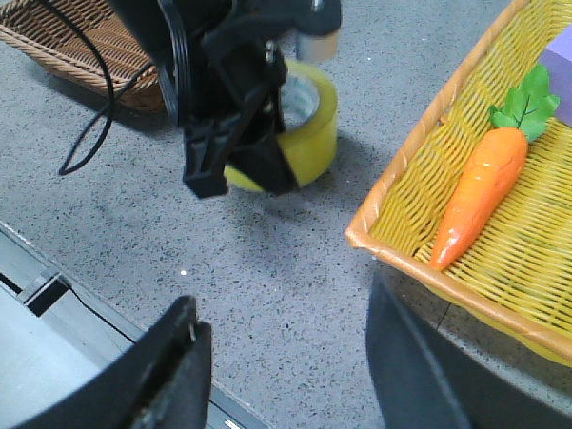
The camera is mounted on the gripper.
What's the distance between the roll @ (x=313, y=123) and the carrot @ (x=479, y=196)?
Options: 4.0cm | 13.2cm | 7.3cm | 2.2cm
13.2cm
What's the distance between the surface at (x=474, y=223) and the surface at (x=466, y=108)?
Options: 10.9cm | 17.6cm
10.9cm
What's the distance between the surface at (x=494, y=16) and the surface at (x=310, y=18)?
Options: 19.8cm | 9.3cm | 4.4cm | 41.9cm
41.9cm
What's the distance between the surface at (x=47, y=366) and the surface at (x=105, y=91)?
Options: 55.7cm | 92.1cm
92.1cm
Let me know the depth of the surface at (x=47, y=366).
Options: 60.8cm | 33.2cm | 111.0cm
111.0cm
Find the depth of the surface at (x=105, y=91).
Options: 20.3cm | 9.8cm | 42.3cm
42.3cm
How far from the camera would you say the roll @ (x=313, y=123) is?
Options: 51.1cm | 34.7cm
34.7cm
